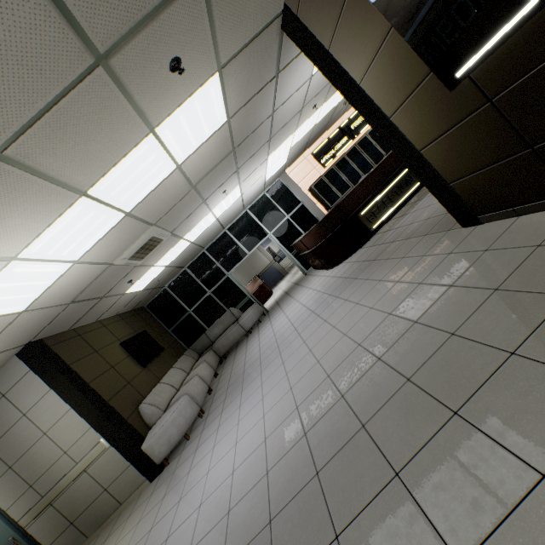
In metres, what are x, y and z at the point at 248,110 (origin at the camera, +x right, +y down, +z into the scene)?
(-0.38, -2.51, 4.22)

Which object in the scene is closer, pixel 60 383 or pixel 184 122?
pixel 184 122

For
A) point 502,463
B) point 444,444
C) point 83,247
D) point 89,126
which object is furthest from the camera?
point 83,247

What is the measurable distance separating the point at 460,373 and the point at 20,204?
147 inches

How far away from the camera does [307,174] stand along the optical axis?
10.1m

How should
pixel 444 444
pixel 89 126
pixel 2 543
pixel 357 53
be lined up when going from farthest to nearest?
pixel 2 543 > pixel 357 53 > pixel 89 126 > pixel 444 444

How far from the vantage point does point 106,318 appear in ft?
24.0

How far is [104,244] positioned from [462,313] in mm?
4553

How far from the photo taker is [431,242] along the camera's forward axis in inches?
151

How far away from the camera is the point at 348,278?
5.51 m

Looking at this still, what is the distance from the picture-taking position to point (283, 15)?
10.1 feet

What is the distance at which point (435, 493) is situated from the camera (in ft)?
4.51

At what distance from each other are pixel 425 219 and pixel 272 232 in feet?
19.5

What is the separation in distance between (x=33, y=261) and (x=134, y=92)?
2270 millimetres

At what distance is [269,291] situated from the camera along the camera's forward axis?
13312 mm

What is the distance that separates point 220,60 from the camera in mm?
2891

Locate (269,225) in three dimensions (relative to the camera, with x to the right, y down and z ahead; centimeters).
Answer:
(-11, -175, 1007)

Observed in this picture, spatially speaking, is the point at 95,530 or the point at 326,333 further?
the point at 95,530

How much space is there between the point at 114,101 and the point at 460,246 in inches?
148

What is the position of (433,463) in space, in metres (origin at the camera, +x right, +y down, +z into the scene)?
(0.88, 1.05, 1.49)

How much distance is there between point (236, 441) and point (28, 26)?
423cm

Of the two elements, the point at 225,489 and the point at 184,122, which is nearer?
the point at 225,489

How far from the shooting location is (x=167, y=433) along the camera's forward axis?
5027 mm
